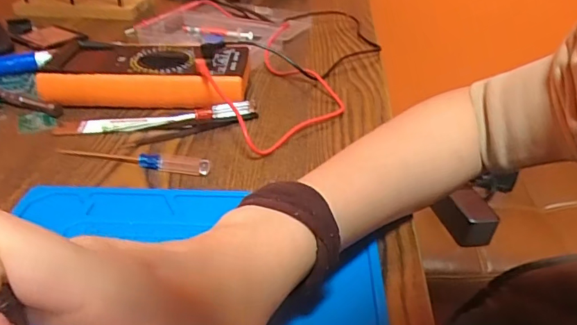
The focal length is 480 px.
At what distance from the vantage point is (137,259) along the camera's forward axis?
139mm

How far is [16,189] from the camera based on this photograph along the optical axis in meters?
0.333

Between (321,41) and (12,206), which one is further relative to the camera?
(321,41)

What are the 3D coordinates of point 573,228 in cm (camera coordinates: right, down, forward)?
(47.4, 10.9, 80.2)

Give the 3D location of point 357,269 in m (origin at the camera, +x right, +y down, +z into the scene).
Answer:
(0.038, 0.059, 0.268)

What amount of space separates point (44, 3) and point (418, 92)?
0.517 metres

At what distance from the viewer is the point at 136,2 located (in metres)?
0.682

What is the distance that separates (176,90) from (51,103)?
4.32 inches

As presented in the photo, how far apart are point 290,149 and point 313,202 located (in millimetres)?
157

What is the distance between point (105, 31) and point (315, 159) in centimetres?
43.1

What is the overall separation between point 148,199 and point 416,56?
264 mm

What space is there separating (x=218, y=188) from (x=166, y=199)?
0.037 m

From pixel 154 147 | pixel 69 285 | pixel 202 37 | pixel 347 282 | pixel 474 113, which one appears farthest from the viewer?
pixel 202 37

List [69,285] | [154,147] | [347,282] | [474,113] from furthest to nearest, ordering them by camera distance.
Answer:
[154,147], [474,113], [347,282], [69,285]

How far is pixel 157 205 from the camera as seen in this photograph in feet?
1.038

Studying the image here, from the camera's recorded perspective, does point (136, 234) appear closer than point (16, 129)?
Yes

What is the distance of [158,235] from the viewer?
0.972 ft

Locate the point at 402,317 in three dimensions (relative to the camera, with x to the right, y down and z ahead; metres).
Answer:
(0.058, 0.078, 0.244)

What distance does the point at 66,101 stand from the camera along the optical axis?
42.1 cm

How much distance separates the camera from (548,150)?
308 mm

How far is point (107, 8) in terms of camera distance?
638 mm

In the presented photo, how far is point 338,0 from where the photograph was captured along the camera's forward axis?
0.800m
